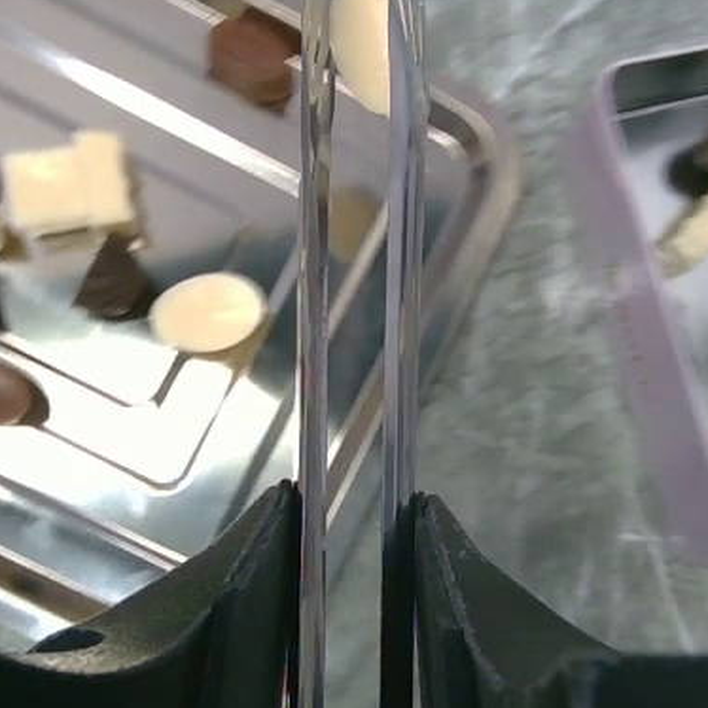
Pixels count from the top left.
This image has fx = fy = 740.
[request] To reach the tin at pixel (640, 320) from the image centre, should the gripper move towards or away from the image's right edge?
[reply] towards
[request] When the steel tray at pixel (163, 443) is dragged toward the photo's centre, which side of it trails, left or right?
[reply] left
